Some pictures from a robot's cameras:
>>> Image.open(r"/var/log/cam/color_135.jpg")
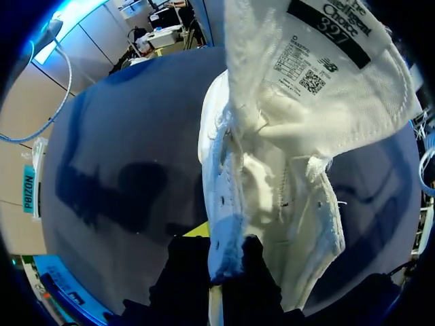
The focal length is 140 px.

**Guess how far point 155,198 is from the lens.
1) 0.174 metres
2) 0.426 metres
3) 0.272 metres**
1) 0.174 metres

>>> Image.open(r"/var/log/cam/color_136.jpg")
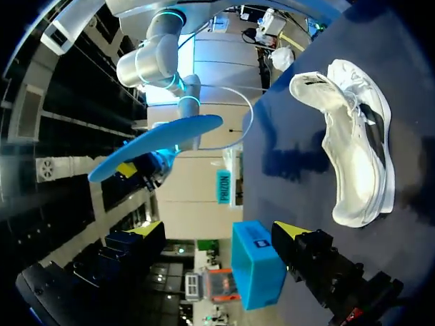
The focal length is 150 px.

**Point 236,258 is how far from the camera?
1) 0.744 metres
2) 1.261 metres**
1) 0.744 metres

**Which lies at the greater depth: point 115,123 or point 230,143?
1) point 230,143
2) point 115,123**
2) point 115,123

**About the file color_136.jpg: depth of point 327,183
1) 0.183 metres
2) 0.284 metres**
2) 0.284 metres

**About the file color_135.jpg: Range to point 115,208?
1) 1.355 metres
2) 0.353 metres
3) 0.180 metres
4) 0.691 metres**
3) 0.180 metres

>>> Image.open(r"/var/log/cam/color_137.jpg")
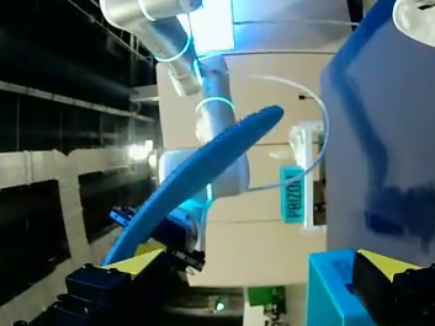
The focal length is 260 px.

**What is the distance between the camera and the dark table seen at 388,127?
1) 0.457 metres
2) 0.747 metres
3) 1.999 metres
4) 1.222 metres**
1) 0.457 metres

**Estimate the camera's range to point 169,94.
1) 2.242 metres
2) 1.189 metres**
1) 2.242 metres

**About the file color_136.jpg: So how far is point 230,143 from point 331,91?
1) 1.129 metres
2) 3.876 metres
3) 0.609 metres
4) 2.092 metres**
4) 2.092 metres

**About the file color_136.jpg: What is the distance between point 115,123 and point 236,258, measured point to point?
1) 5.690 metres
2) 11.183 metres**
1) 5.690 metres

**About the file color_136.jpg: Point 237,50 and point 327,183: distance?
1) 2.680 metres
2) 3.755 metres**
1) 2.680 metres

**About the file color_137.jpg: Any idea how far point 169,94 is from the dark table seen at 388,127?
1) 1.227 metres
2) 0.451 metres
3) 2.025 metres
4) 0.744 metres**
3) 2.025 metres

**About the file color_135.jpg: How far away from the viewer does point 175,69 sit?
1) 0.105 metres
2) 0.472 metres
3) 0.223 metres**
3) 0.223 metres

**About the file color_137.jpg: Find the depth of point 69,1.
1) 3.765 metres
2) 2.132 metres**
1) 3.765 metres

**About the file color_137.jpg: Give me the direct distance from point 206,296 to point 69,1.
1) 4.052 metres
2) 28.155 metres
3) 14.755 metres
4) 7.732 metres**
4) 7.732 metres

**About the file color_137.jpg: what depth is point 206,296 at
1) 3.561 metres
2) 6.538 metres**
2) 6.538 metres

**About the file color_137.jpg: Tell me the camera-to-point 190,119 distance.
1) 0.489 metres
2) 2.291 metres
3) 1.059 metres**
2) 2.291 metres

